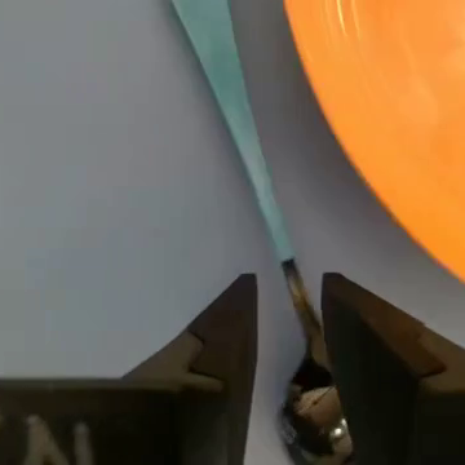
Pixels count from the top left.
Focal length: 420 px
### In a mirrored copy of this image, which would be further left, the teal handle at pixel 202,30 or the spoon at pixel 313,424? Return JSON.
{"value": "the spoon"}

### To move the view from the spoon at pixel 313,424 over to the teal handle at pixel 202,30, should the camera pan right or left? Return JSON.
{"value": "left"}

